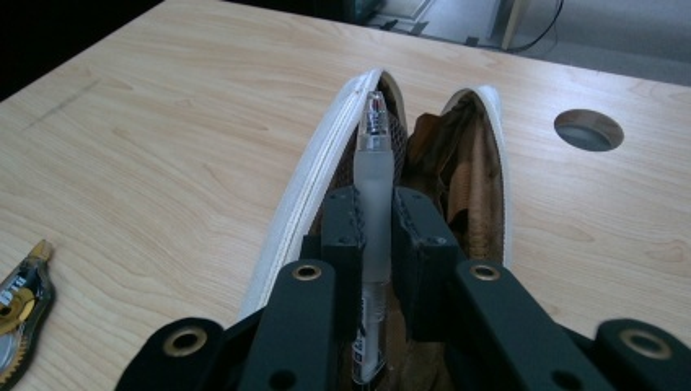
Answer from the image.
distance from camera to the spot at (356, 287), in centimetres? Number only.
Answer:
8.0
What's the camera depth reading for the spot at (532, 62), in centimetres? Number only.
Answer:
33.9
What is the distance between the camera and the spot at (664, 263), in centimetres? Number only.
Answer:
21.1
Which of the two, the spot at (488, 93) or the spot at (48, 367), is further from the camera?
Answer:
spot at (48, 367)
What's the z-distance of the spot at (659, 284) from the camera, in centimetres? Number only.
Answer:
20.4
